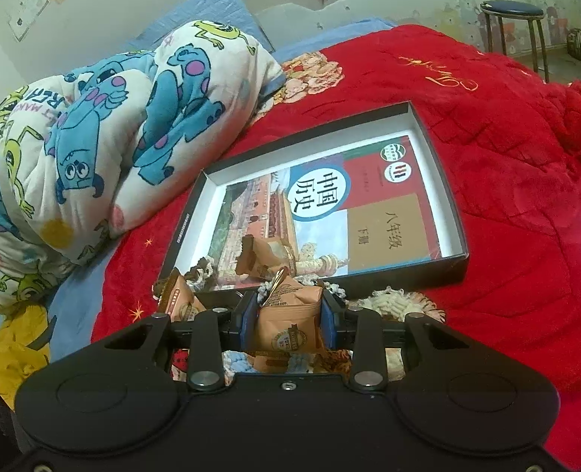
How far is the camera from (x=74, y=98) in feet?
1.65

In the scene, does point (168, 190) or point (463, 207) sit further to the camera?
point (168, 190)

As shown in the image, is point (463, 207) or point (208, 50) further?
point (208, 50)

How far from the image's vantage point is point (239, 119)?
485 mm

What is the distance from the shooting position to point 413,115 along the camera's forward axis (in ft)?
0.94

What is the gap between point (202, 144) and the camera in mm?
448

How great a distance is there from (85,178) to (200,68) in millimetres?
293

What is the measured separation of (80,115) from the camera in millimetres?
392

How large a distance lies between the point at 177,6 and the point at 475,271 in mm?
1292

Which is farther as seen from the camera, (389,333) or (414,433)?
(389,333)

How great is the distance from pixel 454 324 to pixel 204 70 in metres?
0.50

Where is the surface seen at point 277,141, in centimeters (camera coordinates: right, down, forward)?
(-1.8, -12.9, 36.4)

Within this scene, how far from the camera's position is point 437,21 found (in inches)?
34.24

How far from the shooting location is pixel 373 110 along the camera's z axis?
30.5 centimetres

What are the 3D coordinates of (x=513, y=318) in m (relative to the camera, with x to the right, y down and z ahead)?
(0.161, 0.061, 0.146)

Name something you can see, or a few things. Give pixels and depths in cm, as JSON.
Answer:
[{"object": "black box", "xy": [448, 203], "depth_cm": 20.5}, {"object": "history textbook", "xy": [327, 203], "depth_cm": 29.9}, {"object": "tan snack packet", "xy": [290, 316], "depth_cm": 12.5}]

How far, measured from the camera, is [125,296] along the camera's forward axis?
36.3 cm

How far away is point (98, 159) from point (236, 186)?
285 mm
